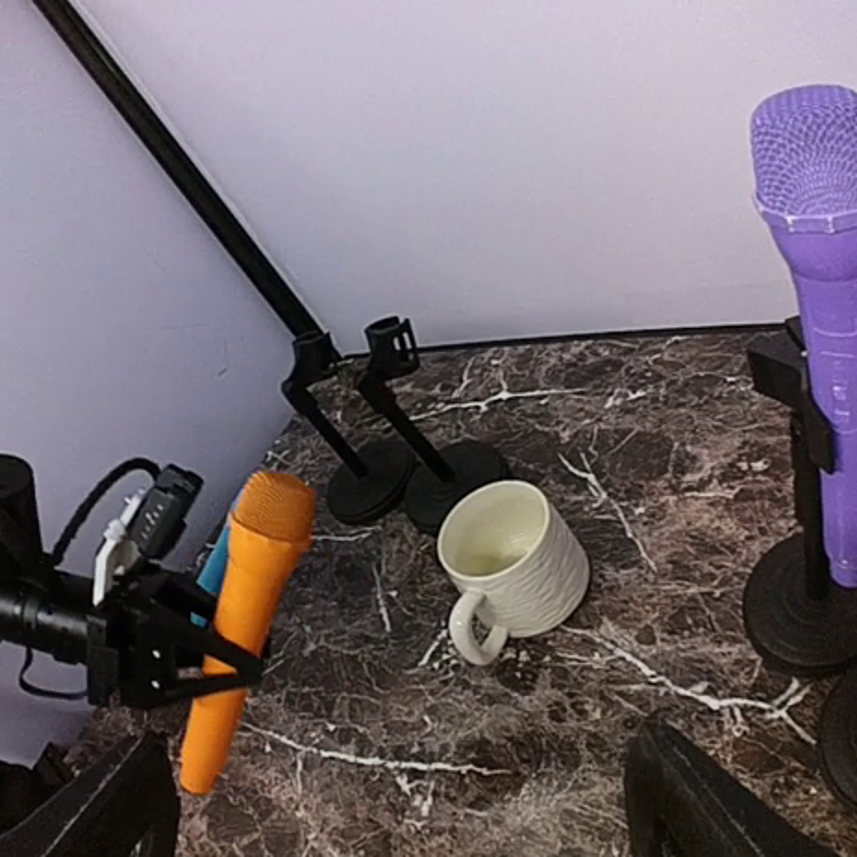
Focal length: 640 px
Measured against the claw, the purple microphone at pixel (x=826, y=195) lies right.
In the left-right direction, the cream mug at pixel (x=493, y=526) is displaced from the claw by 0.072 metres to the right.
To line up on the purple microphone at pixel (x=826, y=195), the camera view shows the gripper should go up.
Relative to the camera, the cream mug at pixel (x=493, y=526) sits at a depth of 0.494 metres.
